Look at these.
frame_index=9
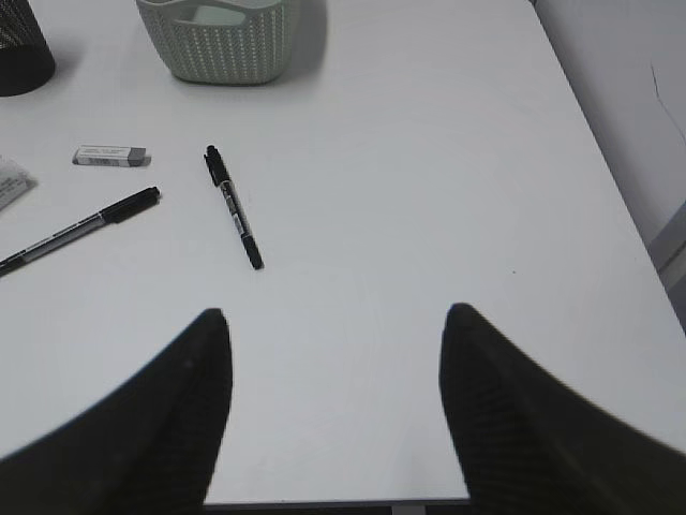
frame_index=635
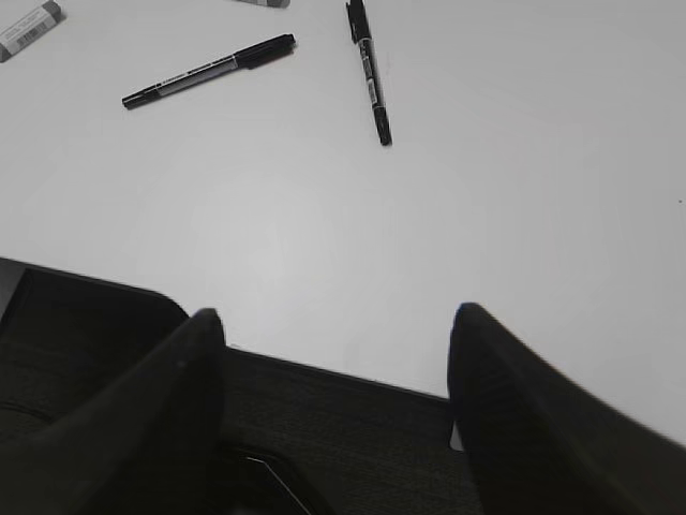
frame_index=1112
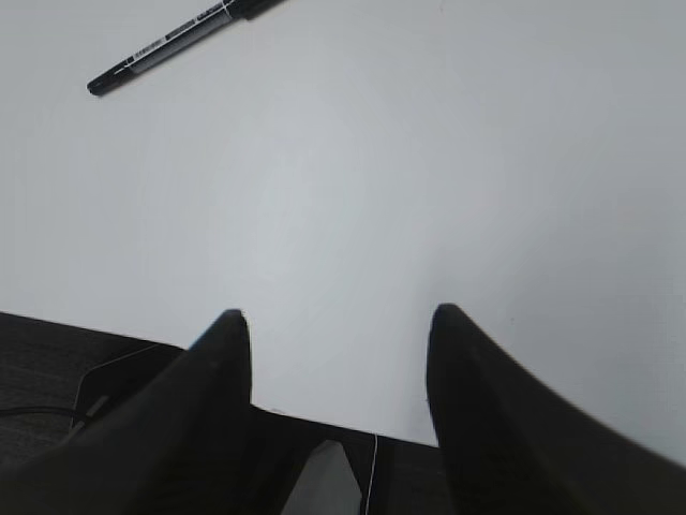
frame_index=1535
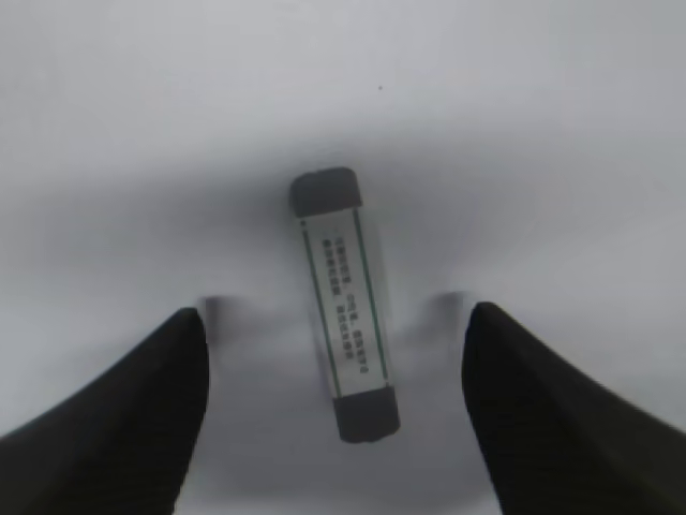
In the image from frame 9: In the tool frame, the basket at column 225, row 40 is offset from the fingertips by 9.6 centimetres left, 3.8 centimetres up and 41.5 centimetres forward.
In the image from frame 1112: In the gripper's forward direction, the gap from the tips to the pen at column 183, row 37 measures 20.8 centimetres.
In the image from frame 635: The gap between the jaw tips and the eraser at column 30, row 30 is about 43.5 centimetres.
